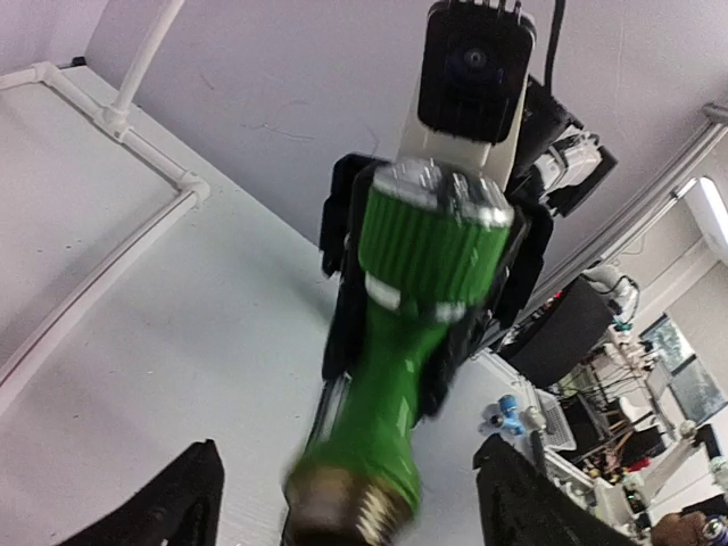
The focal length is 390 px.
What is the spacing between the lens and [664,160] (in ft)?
1.822

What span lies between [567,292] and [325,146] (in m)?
1.073

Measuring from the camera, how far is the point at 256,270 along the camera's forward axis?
1.832 feet

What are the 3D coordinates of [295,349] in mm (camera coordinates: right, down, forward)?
(-78, 111, 502)

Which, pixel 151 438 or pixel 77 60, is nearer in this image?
pixel 151 438

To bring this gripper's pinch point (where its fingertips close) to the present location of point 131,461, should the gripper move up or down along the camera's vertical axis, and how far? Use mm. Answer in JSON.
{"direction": "down", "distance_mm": 117}

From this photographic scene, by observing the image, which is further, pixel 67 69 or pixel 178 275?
pixel 67 69

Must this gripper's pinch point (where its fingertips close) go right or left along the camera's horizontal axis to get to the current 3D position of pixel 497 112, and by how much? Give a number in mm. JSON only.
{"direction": "right", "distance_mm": 51}

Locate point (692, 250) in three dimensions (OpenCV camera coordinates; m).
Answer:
(4.441, -0.196, 3.746)

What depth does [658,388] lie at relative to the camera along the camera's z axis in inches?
75.82

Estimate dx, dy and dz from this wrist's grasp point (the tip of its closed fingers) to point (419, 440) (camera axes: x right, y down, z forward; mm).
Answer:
(96, 208, 437)

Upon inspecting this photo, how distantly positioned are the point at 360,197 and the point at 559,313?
140.8cm

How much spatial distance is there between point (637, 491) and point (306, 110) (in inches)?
43.69

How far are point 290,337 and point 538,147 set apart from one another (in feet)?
1.314

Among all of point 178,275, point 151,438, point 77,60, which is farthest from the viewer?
point 77,60

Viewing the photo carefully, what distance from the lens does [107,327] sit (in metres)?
0.336

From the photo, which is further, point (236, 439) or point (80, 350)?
point (236, 439)

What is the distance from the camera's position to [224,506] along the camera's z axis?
0.295 metres

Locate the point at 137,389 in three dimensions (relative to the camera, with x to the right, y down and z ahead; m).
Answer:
(-0.207, 0.118, 0.318)

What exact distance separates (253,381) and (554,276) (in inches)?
23.31

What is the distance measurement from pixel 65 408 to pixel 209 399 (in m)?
0.152

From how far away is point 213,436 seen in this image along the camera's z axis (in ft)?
1.116

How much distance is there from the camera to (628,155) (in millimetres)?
567

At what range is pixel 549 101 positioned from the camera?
18.9 cm

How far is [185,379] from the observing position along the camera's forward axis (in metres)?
0.364

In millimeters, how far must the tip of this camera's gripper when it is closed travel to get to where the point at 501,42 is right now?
134

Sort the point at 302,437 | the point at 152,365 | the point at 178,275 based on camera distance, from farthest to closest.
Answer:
the point at 178,275 → the point at 302,437 → the point at 152,365
